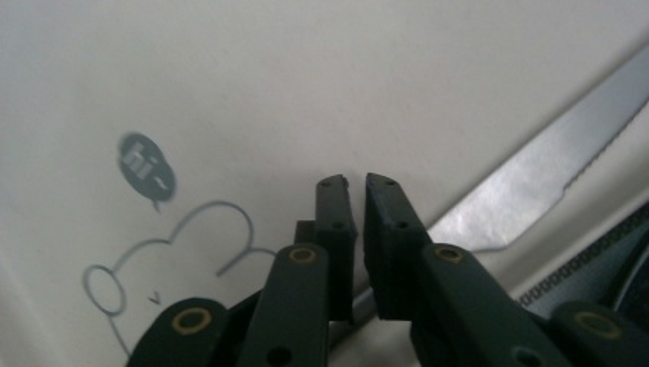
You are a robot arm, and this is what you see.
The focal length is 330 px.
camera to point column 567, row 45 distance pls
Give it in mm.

Around 109 mm

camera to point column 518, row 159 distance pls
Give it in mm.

Around 110 mm

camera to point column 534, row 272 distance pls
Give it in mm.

Around 84 mm

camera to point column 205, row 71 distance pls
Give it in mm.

Around 129 mm

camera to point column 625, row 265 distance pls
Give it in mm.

Around 82 mm

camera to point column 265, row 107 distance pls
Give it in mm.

Around 125 mm

